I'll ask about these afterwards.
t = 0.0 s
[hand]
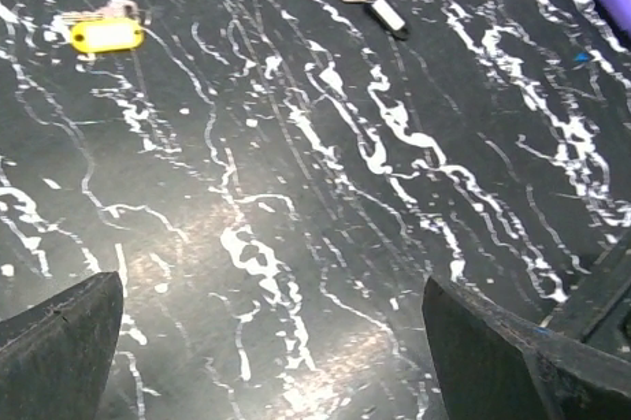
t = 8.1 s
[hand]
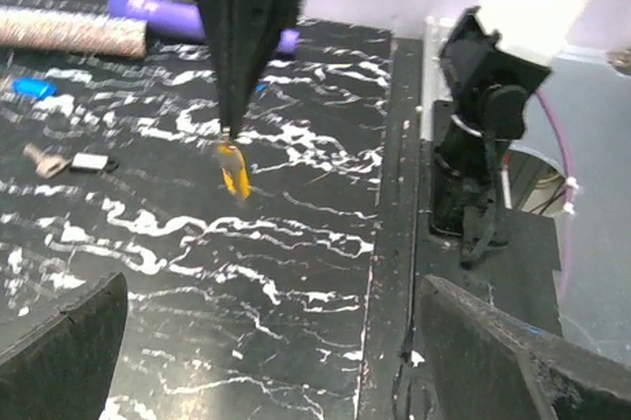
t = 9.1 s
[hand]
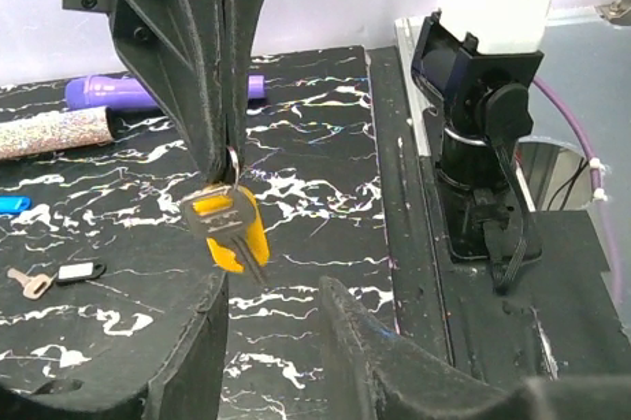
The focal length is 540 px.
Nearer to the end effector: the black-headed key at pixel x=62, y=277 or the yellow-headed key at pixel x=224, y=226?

Closer one's the yellow-headed key.

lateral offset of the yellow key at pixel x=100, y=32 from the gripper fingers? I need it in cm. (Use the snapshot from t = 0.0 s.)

It comes to 12.4cm left.

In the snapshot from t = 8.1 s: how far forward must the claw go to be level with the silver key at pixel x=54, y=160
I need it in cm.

29.0cm forward.

